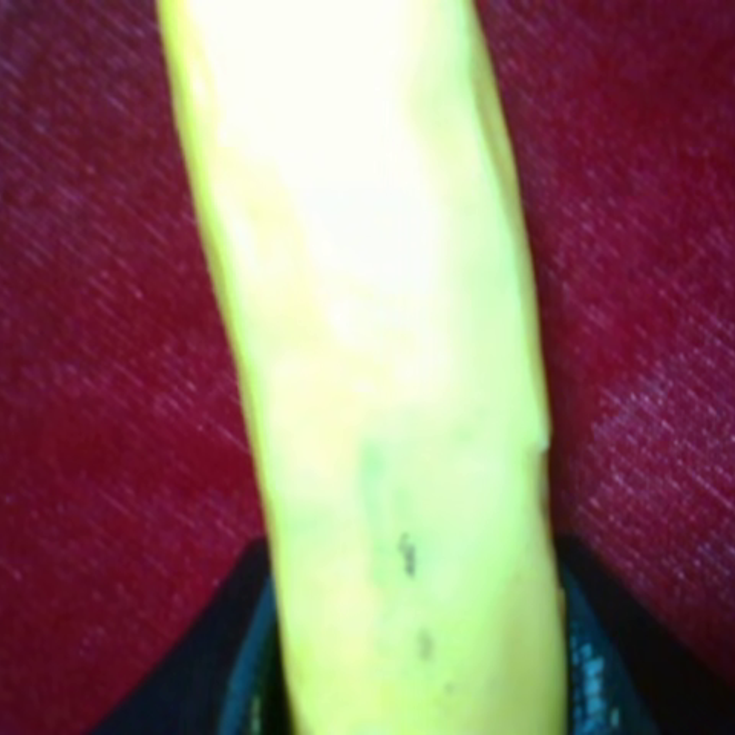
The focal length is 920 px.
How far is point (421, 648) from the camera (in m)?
0.09
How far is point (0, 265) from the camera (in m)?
0.13
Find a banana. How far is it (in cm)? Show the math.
Location: (340, 126)
Endpoints: (241, 390), (537, 332)
Span in the image = √((537 - 241)² + (390 - 332)²) = 302 px
Actual span ≈ 3.2 cm
Depth = focal length · actual span / span in the image = 920 · 3.2 / 302 = 9.7 cm
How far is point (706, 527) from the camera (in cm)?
12.8
